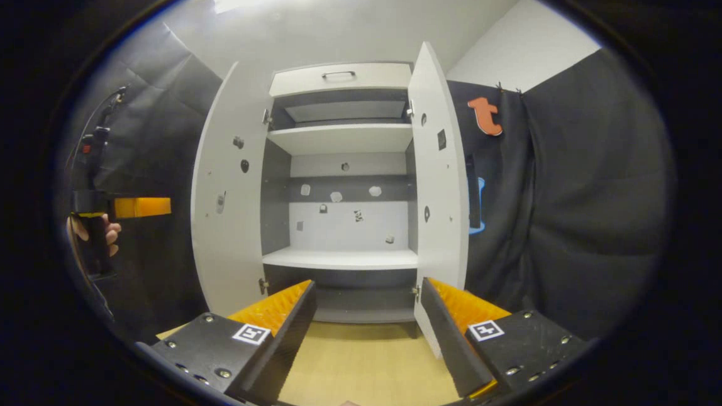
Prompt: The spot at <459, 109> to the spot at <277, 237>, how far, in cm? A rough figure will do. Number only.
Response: 100

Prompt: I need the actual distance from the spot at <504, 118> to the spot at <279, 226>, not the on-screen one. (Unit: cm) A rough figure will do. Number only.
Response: 114

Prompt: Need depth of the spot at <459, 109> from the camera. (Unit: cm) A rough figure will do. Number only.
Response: 77

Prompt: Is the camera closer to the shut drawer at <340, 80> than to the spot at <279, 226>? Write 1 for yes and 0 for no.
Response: 1

